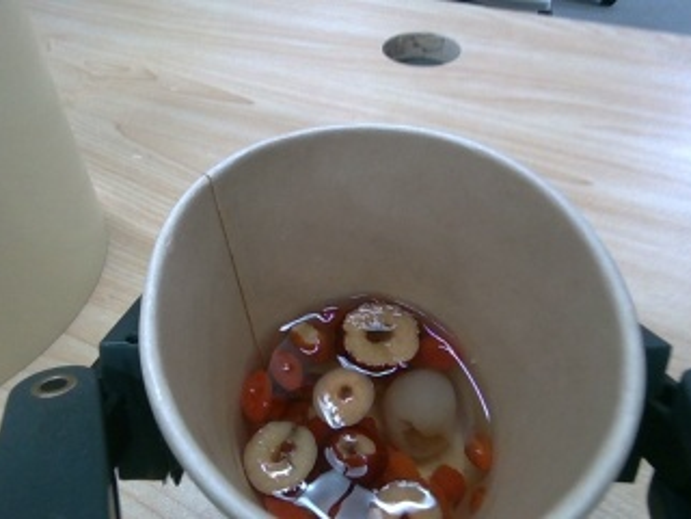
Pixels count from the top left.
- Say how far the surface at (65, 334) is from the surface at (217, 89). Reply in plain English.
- As the crow flies, the surface at (65, 334) to the surface at (217, 89) is 17.3 cm.
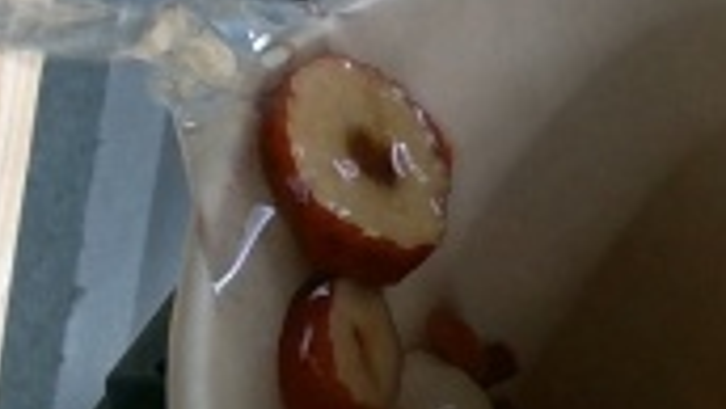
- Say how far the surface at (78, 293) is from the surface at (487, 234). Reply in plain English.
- As the crow flies, the surface at (78, 293) to the surface at (487, 234) is 155.0 cm.
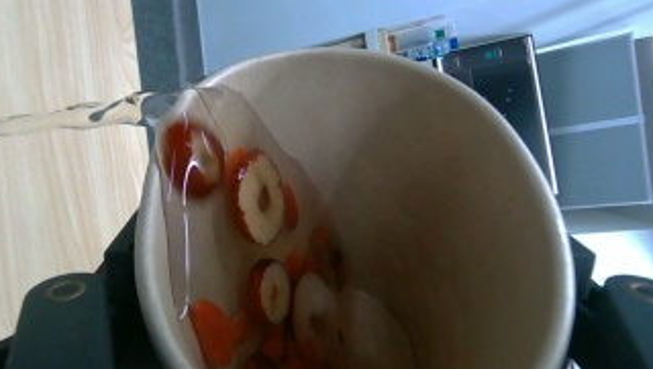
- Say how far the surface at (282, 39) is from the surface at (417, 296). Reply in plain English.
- As the crow flies, the surface at (282, 39) to the surface at (417, 296) is 149.7 cm.
